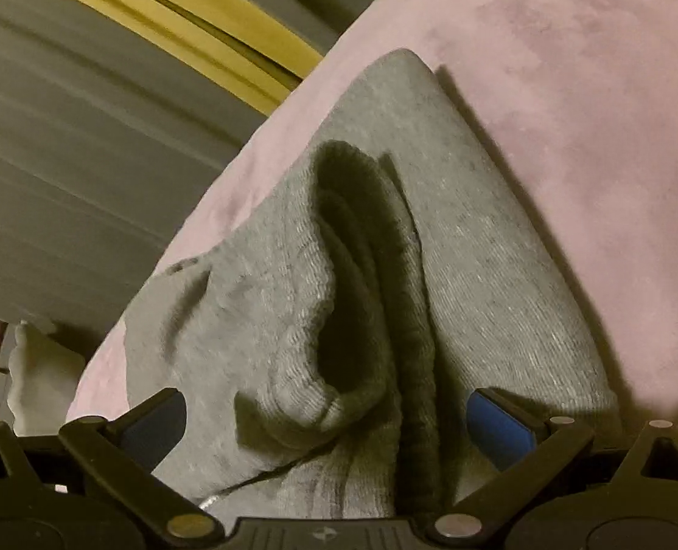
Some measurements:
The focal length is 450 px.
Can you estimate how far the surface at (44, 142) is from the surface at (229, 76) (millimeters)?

Roughly 568 mm in a straight line.

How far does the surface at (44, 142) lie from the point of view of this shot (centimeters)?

Approximately 103.9 cm.

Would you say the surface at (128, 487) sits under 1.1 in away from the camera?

No

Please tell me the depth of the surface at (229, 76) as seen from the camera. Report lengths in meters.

Approximately 1.019 m.

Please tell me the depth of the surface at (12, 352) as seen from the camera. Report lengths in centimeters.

Estimated at 128.6 cm.

